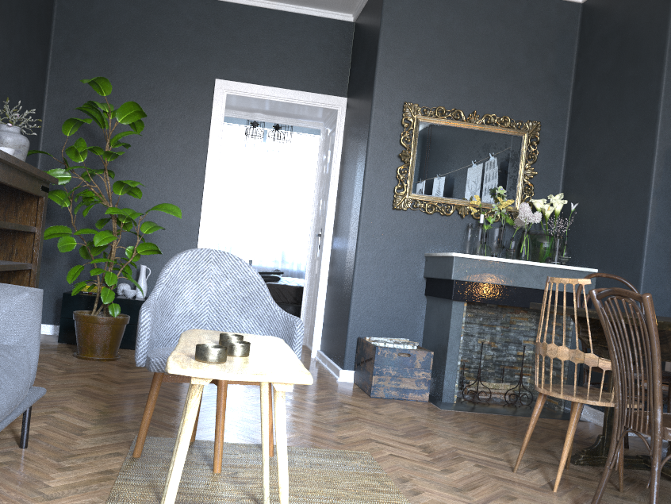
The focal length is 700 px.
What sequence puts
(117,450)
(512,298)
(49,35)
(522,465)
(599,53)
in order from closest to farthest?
1. (117,450)
2. (522,465)
3. (512,298)
4. (599,53)
5. (49,35)

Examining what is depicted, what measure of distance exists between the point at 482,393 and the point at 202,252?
2.63 meters

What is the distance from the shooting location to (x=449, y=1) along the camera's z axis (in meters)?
5.16

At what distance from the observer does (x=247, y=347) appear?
167cm

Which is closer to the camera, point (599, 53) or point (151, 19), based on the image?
point (599, 53)

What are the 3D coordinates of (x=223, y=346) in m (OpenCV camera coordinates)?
(-0.25, 0.21, 1.58)

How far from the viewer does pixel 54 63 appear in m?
5.76

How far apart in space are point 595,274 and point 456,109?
183cm

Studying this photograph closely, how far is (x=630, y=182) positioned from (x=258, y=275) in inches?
105

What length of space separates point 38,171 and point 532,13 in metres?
3.64

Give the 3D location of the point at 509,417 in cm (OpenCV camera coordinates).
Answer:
(106, 101, 431)

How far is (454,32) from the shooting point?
5.16 m

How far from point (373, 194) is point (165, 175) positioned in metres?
1.93

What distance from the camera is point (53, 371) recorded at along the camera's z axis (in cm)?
413

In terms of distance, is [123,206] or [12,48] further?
[123,206]

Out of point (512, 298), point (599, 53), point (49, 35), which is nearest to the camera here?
point (512, 298)

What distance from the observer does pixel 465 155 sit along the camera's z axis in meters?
5.15

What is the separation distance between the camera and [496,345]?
203 inches

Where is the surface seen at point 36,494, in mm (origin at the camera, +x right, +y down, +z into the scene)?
(-912, 737, 2099)

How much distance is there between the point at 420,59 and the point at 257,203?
243 inches

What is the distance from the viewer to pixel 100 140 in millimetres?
5818

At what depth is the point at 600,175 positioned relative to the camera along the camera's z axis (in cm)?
478

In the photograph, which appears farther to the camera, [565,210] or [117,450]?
[565,210]
